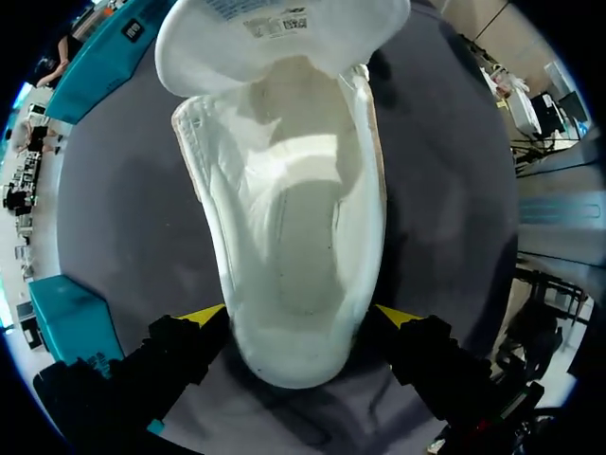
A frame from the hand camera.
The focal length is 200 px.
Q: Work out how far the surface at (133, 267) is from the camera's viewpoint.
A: 189 mm
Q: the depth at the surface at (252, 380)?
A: 186 mm
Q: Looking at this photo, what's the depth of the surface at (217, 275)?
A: 182 mm
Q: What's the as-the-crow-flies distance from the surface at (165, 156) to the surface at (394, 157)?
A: 247 mm
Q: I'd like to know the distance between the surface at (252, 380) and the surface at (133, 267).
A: 207 mm
